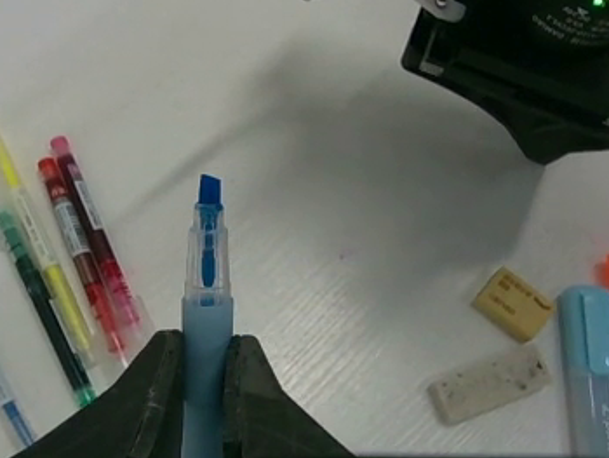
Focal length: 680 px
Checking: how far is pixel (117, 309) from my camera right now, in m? 0.322
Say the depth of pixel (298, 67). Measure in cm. 38.7
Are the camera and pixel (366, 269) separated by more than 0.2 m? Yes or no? Yes
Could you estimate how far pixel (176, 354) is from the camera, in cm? 12.9
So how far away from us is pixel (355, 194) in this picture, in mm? 362
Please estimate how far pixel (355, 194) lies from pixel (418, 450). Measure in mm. 132
